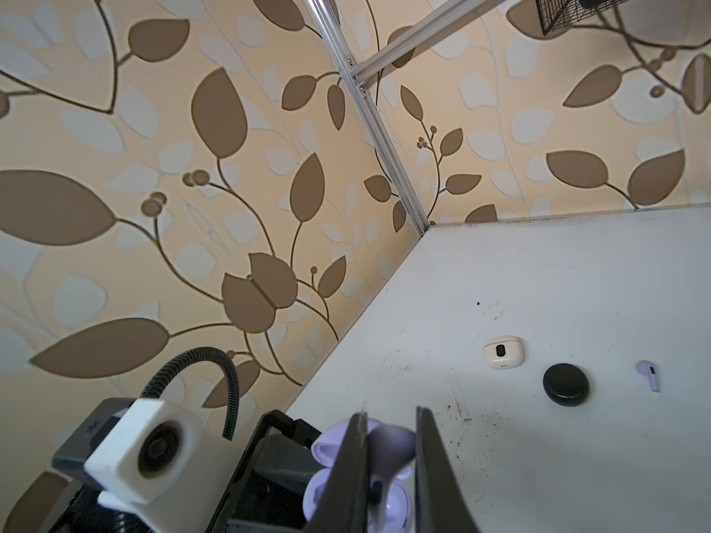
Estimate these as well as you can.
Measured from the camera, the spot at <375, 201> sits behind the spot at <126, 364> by 291 millimetres.
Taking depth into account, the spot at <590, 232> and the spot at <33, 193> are 867 millimetres apart.
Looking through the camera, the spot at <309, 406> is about 586 millimetres away.
